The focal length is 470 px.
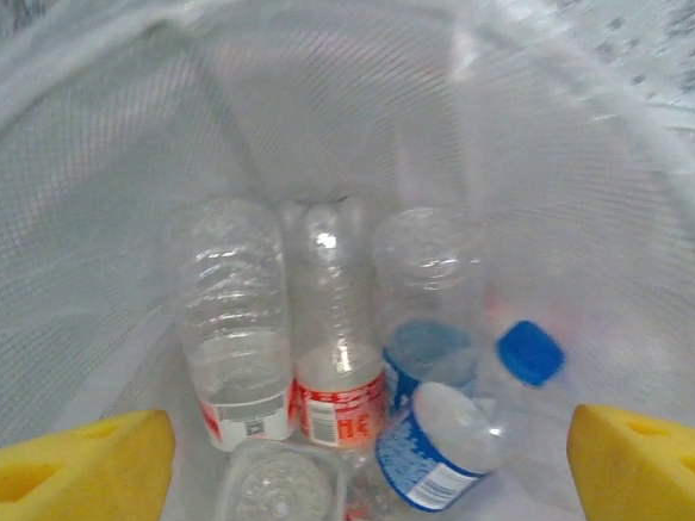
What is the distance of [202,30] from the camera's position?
18.4 cm

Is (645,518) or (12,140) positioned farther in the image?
(12,140)

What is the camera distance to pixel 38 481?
7.2cm

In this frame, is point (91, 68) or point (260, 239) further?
point (260, 239)

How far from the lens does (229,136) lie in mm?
234

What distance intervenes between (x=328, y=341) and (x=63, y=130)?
17.7 centimetres

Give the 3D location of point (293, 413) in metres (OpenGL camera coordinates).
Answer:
(-0.034, -0.098, -0.301)

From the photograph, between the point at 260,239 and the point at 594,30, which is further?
the point at 594,30

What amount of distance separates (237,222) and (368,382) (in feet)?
0.416

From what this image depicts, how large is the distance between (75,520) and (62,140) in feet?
0.519

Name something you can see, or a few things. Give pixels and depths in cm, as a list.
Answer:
- bin (95,150): 19.4 cm

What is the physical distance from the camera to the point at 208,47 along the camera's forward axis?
0.191 meters

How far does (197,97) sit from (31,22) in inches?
8.48

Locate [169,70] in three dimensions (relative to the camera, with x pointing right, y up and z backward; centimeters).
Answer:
(-7.3, 7.8, -19.3)

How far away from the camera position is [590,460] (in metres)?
0.084

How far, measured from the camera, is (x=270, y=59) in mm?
203

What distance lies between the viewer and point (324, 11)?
0.599 ft

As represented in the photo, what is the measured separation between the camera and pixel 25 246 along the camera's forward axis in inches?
7.22
